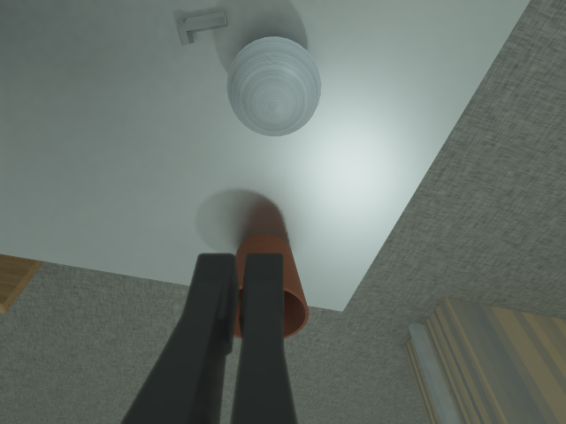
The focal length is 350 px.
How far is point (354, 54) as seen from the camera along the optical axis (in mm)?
267

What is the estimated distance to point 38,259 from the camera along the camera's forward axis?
39.6 cm

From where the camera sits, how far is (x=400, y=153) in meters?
0.319

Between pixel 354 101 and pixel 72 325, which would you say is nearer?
pixel 354 101

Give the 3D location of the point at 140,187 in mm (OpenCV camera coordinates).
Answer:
(-138, -24, 339)

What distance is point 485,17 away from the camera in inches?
9.95

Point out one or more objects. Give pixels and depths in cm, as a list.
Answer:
- ball (273, 87): 21.8 cm

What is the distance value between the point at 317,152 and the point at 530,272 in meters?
1.599

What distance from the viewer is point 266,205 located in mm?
353

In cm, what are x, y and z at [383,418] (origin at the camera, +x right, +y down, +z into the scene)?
(67.5, 138.9, 235.8)

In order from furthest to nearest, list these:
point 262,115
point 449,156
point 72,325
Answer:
point 72,325
point 449,156
point 262,115

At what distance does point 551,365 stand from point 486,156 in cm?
95.9

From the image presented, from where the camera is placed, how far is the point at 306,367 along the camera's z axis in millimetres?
1952

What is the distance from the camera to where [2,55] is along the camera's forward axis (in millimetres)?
265

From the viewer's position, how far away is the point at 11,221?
0.362 metres

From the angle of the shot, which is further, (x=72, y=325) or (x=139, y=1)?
(x=72, y=325)

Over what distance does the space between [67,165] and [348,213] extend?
0.894ft

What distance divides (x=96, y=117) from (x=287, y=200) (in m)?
0.184
